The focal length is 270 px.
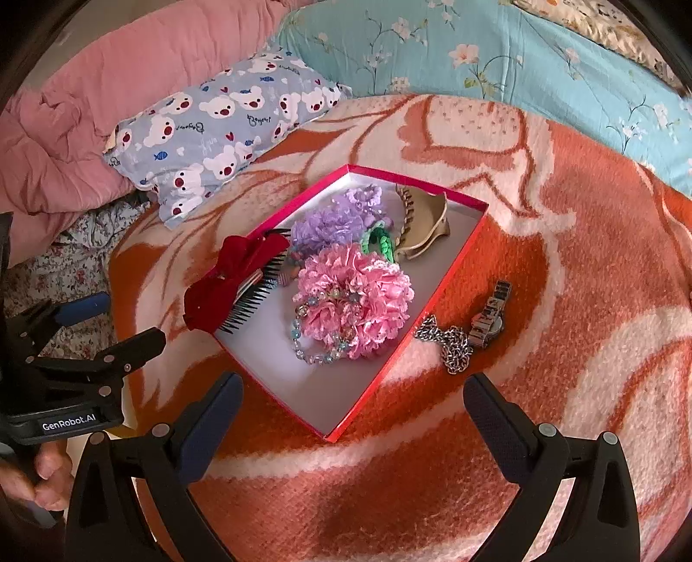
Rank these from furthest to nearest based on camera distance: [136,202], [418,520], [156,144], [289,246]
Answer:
[136,202], [156,144], [289,246], [418,520]

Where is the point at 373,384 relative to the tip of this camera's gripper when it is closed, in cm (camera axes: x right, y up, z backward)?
(1.3, -2.2, -3.9)

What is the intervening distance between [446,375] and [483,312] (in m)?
0.069

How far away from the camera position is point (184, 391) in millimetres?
204

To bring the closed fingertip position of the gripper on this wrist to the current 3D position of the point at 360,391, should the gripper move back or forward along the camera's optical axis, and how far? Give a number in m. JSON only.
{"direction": "forward", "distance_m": 0.056}

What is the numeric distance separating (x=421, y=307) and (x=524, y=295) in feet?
0.364

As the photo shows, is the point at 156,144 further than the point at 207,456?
Yes

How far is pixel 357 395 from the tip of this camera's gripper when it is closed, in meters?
0.066

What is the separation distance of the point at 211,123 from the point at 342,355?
0.503m

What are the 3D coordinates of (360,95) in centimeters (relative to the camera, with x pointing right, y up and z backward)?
(2.3, 51.6, -54.4)

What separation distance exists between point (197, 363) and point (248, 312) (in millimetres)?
73

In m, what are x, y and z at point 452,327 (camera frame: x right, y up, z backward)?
(0.090, -0.027, -0.224)

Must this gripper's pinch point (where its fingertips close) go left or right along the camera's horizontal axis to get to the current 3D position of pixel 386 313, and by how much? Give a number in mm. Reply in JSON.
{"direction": "right", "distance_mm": 24}

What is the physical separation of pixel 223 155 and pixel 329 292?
1.390 feet

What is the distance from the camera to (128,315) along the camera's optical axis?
31.0 centimetres

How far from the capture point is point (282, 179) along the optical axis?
1.399 feet

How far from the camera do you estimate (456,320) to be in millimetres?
228

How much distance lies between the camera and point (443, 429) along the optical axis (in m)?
0.162

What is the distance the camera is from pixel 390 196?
0.320m

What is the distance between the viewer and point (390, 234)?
0.278 m

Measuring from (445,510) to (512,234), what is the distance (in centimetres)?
30.3

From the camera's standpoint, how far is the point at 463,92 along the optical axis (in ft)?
1.319

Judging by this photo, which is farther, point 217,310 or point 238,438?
point 217,310

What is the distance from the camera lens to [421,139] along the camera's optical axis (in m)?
0.411

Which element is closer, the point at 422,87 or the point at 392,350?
the point at 392,350

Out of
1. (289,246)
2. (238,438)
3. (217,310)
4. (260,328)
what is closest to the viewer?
(238,438)

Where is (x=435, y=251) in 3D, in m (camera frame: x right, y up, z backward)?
(0.087, 0.046, -0.264)
